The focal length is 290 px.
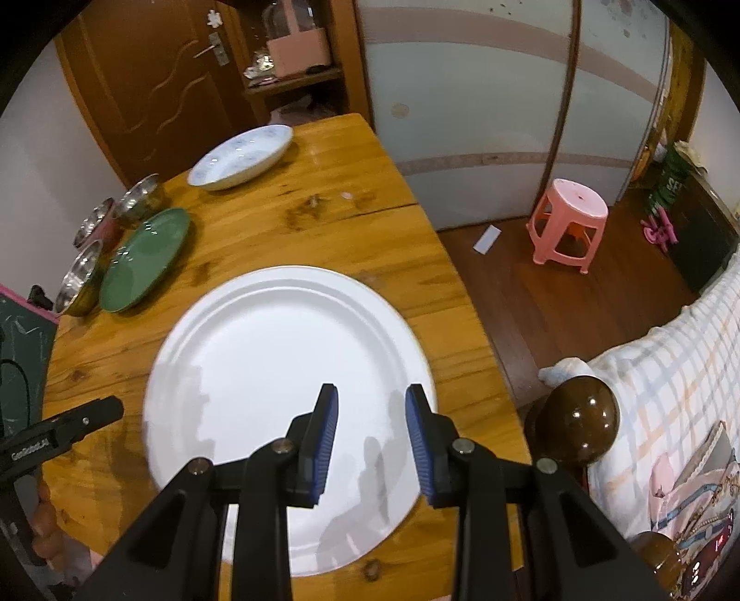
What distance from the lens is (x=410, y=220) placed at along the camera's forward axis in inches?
10.20

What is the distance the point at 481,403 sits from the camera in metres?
0.172

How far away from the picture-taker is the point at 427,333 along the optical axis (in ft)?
0.659

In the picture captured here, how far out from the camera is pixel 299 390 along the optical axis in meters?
0.189

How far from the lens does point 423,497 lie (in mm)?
146

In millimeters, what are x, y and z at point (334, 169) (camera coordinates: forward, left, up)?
(323, 46, 189)

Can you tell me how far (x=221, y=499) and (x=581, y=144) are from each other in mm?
1456

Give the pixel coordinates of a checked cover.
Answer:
(671, 370)

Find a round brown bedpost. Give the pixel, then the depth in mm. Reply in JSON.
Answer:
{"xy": [581, 426], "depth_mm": 235}

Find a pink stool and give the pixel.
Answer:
(569, 227)

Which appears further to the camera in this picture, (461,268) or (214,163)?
(461,268)

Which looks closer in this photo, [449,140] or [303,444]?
[303,444]

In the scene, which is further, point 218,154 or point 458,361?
point 218,154

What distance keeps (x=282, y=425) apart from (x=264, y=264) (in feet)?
0.498

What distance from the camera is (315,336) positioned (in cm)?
20.6

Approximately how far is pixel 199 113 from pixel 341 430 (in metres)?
1.516

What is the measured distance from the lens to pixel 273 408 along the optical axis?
185 mm

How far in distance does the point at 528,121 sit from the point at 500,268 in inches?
23.80

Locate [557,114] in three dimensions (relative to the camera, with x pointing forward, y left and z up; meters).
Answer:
(0.677, -0.700, 0.769)

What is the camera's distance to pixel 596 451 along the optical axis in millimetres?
218
